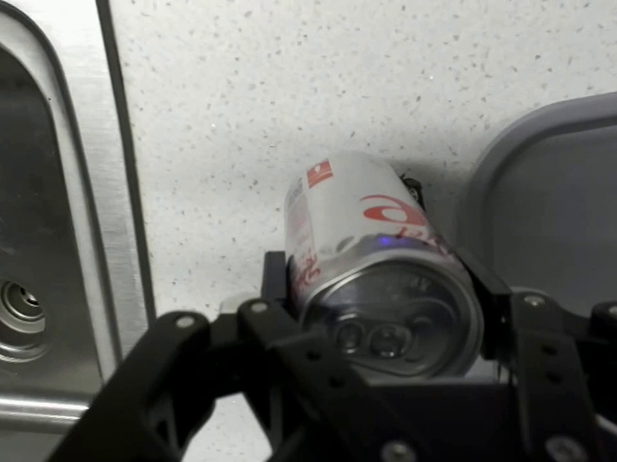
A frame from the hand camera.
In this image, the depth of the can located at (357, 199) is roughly 167 millimetres.
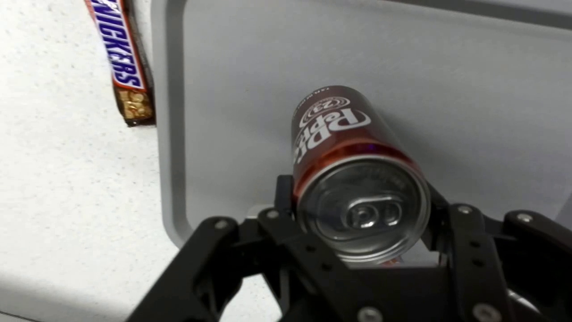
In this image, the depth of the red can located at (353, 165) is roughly 132 millimetres.
